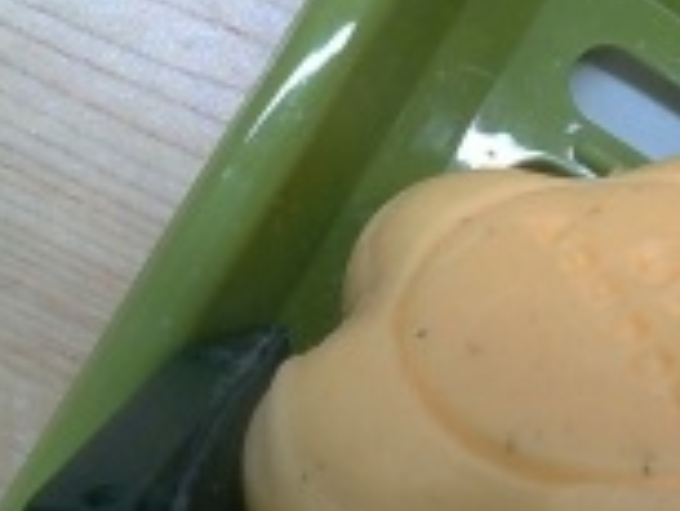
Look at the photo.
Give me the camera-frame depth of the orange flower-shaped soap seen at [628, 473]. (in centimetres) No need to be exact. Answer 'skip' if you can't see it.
6
